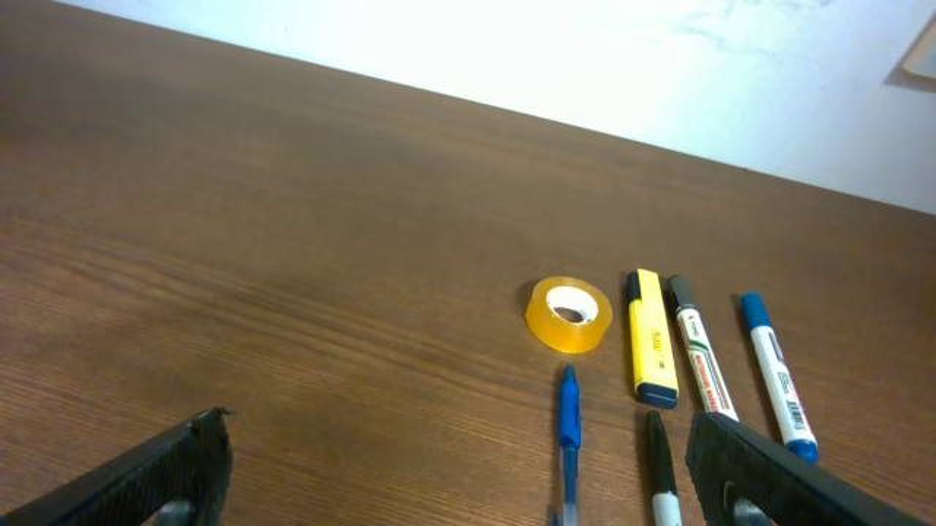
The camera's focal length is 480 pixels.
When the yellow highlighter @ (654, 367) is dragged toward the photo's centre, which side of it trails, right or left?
right

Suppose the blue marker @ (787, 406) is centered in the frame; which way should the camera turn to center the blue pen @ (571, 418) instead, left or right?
left

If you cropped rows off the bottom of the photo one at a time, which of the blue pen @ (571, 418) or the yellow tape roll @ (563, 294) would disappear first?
the blue pen

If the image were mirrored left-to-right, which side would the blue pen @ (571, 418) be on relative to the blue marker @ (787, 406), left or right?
right

